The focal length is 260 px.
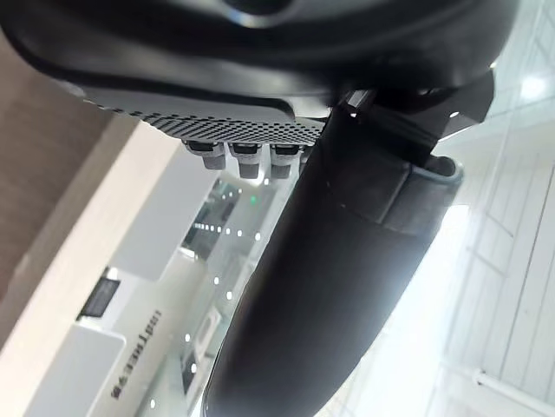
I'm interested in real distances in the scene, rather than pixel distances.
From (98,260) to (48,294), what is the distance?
128 mm

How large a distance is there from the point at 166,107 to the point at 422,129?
53mm

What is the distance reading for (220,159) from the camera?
140 mm

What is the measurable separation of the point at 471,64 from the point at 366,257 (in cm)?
3.8

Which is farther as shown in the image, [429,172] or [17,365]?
[17,365]

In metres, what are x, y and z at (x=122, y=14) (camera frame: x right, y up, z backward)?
(-0.024, 0.030, -0.038)

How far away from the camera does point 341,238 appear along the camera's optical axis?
5.3 cm

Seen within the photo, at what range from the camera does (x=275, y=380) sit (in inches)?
2.42

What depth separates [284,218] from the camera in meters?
0.059

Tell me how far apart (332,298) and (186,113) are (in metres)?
0.053

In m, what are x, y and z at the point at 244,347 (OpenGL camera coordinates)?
(-0.010, -0.030, -0.062)

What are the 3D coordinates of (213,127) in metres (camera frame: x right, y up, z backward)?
(-0.022, 0.027, -0.076)

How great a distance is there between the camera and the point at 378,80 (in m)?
0.045

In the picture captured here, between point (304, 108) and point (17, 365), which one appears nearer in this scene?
point (304, 108)

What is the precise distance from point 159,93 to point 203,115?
0.014m

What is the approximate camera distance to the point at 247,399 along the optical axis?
2.51 inches

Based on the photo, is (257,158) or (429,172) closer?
(429,172)

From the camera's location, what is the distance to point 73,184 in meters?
0.197

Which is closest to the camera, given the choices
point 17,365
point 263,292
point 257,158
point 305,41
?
point 305,41

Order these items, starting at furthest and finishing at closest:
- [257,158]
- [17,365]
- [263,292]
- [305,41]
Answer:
[17,365], [257,158], [263,292], [305,41]

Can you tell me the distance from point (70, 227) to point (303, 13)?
0.718 feet

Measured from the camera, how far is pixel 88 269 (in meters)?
0.293

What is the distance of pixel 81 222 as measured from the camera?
0.623ft
